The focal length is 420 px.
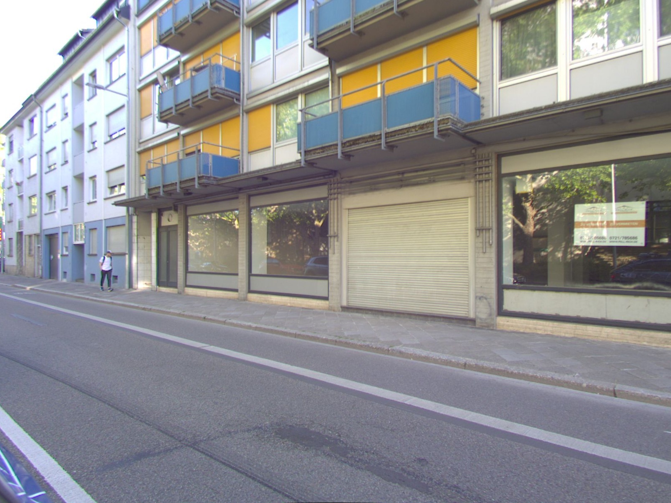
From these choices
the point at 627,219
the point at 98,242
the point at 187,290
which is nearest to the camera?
the point at 627,219

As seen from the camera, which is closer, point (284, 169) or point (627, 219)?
point (627, 219)

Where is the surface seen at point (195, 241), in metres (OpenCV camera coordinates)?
(-5.49, -0.39, 16.44)

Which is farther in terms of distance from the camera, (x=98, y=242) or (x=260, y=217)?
(x=98, y=242)

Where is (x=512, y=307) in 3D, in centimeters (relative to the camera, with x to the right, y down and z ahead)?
(338, 104, 798)

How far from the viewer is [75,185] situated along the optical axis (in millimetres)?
25105

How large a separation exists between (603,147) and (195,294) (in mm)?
13300

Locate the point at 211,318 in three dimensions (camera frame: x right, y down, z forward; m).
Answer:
(-3.12, 1.65, 10.53)

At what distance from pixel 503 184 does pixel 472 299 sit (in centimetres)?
228

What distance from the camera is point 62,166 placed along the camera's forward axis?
1027 inches

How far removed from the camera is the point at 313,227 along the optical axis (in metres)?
21.4

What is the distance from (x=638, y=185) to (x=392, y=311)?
7922 mm

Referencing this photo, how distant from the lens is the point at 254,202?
43.4 ft

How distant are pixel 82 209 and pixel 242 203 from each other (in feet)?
50.2

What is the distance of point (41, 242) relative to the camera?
2909cm

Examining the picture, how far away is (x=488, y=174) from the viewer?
8.20m

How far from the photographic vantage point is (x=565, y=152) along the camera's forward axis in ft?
24.3

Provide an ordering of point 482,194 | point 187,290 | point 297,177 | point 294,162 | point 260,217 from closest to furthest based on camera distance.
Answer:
point 482,194, point 294,162, point 297,177, point 260,217, point 187,290

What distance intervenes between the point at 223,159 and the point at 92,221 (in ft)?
44.3

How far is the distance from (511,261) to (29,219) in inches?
1381

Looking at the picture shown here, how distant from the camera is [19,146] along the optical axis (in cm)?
3446

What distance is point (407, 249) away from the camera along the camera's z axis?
375 inches

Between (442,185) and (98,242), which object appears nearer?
(442,185)
